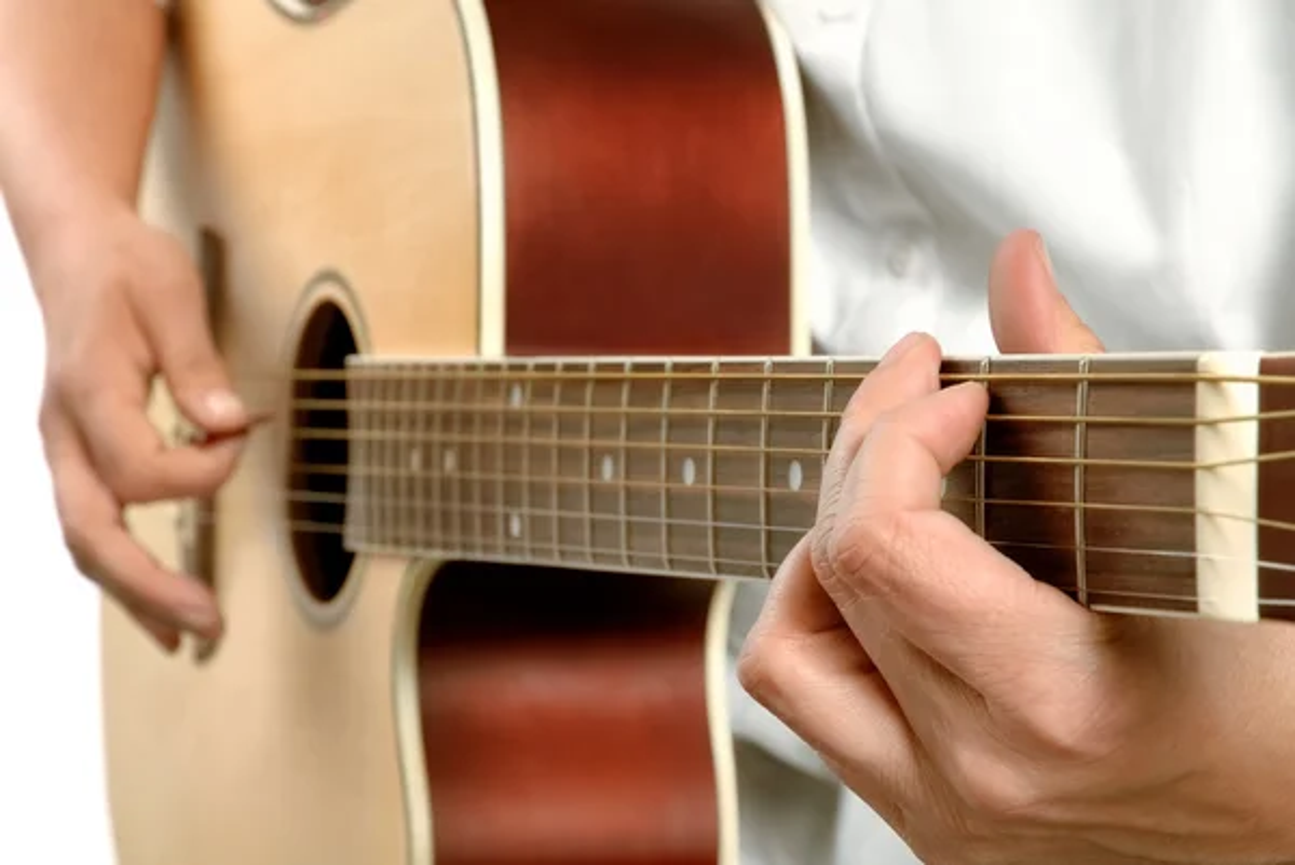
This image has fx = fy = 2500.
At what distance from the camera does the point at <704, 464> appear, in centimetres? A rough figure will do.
57 centimeters
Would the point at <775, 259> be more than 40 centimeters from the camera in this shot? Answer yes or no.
yes
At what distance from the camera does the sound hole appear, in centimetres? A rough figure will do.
78 centimeters
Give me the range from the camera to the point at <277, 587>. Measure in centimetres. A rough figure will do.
79 centimeters
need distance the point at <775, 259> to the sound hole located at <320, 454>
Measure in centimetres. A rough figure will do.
16 centimeters
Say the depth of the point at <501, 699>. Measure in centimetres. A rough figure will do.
71 centimeters
